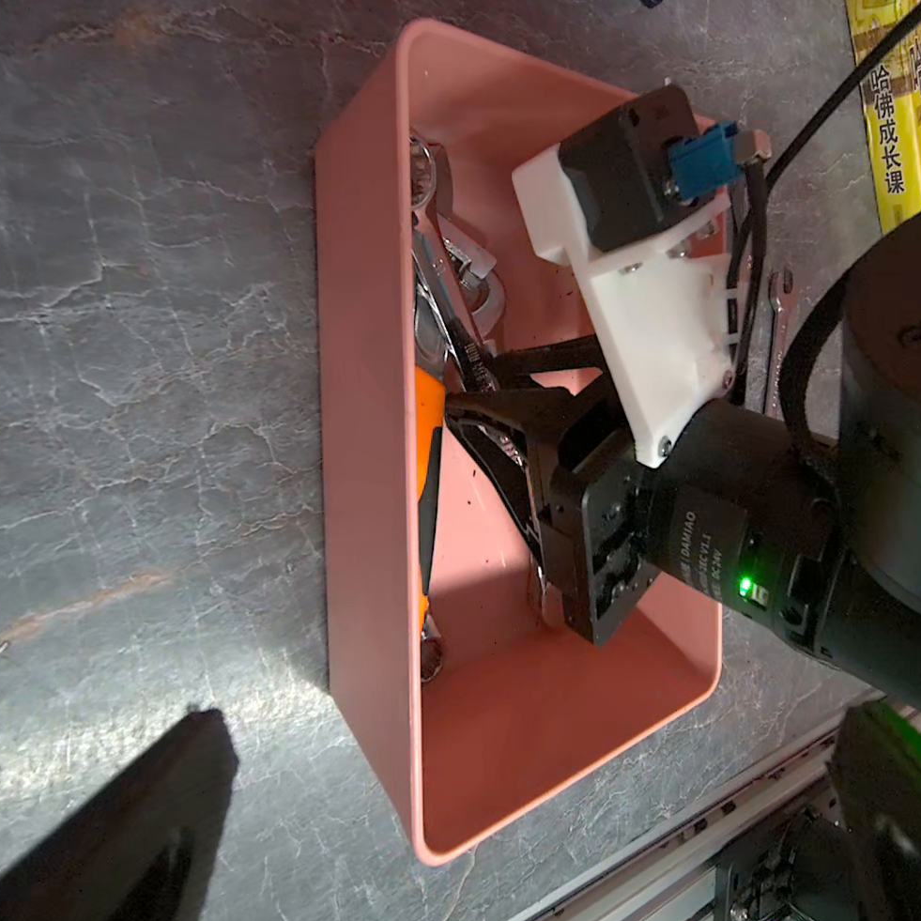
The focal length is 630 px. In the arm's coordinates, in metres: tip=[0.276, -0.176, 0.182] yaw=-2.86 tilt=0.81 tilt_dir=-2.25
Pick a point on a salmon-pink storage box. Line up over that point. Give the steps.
Salmon-pink storage box: pixel (482, 741)
Spot straight below the gripper: (218, 515)
Gap right in the picture ≈ 0.078 m
Gap up in the picture ≈ -0.086 m
Picture right, in the arm's axes = (cos(yaw), sin(yaw)) = (cos(-2.86), sin(-2.86)) = (-0.961, -0.278)
Picture up, in the arm's axes = (-sin(yaw), cos(yaw)) = (0.278, -0.961)
Move = gap right × picture right + gap up × picture up = 0.078 × (-0.961, -0.278) + (-0.086) × (0.278, -0.961) = (-0.099, 0.061) m
Goal = tip + move = (0.276, -0.176) + (-0.099, 0.061) = (0.177, -0.115) m
Length of the move = √((-0.099)² + 0.061²) = 0.116 m
Lined up to begin with (within 0.02 m)? 0.116 ≥ 0.02, so no
